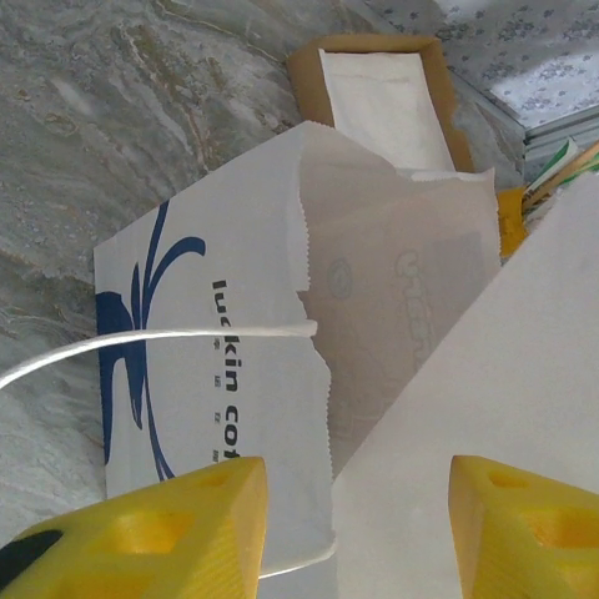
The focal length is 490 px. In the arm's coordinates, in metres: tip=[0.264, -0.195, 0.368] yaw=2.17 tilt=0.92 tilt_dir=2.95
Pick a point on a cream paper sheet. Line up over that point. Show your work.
Cream paper sheet: pixel (582, 362)
Going straight down, the gripper lands at: (27, 400)
Offset right in the image ≈ 0.116 m
Offset up in the image ≈ 0.024 m
Image right, in the arm's axes = (cos(yaw), sin(yaw)) = (cos(2.17), sin(2.17)) = (-0.564, 0.826)
Image up, in the arm's axes = (-sin(yaw), cos(yaw)) = (-0.826, -0.564)
Move = offset right × image right + offset up × image up = 0.116 × (-0.564, 0.826) + 0.024 × (-0.826, -0.564) = (-0.085, 0.082) m
Goal = tip + move = (0.264, -0.195) + (-0.085, 0.082) = (0.179, -0.113) m
Distance to move = √((-0.085)² + 0.082²) = 0.118 m
Lined up before the move (within 0.02 m)? 0.118 ≥ 0.02, so no
